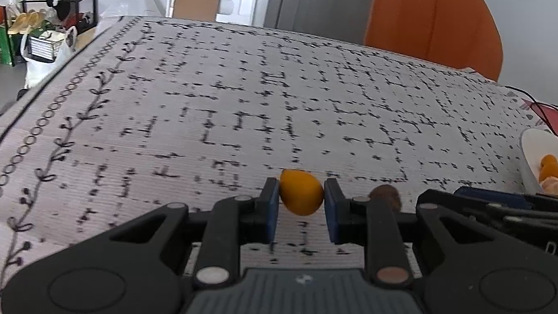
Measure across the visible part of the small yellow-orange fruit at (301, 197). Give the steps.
True size ≈ 2.1 cm
Edges: (301, 170), (301, 215)
Size in pixels = 215 - 170 = 45 px
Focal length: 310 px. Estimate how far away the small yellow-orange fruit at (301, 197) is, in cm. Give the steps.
Distance = focal length · true size / size in pixels = 310 · 2.1 / 45 = 14.5 cm
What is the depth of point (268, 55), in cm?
35.4
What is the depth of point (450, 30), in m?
0.748
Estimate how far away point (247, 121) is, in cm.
24.1
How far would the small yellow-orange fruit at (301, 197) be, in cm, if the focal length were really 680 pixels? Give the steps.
Distance = focal length · true size / size in pixels = 680 · 2.1 / 45 = 31.7 cm
